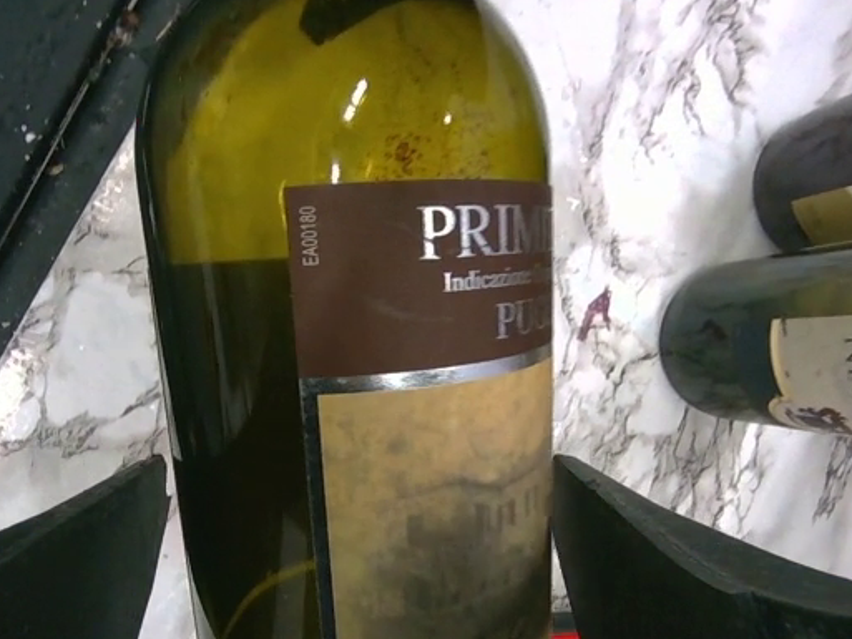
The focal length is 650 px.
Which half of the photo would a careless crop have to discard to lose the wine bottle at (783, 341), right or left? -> right
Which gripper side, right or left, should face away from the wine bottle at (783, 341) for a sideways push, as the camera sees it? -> left
